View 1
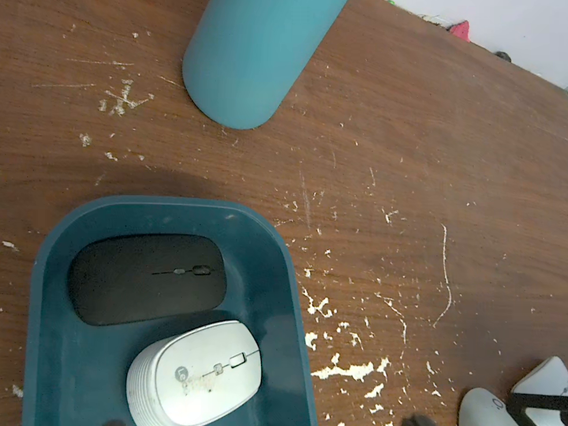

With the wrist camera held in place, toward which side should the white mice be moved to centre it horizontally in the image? Left
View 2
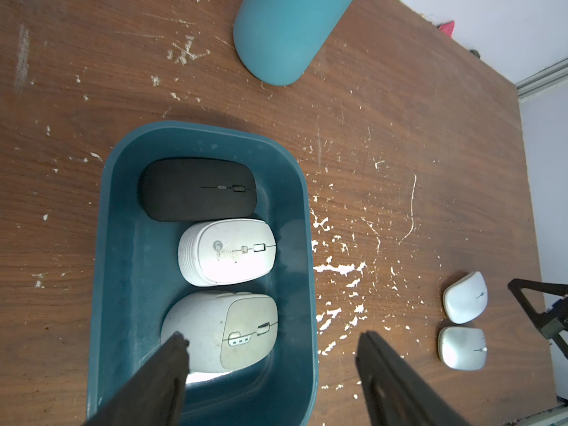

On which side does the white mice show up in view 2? Right
